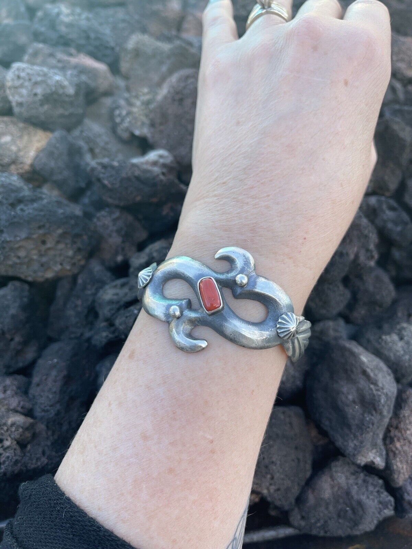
sensor-to-gray rock at (361, 396) distance:
25.7 cm
camera distance the surface at (29, 463) minus the red coral stone at (209, 295):
4.1 cm
distance between the gray rock at (361, 396) and the red coral stone at (209, 295):
11.2 cm
range to the silver cuff bracelet at (219, 308):
19.3 cm
the surface at (151, 407) depth value:
18.5 cm
the surface at (393, 444) depth value:
26.0 cm
the surface at (298, 279) z-depth:
21.1 cm
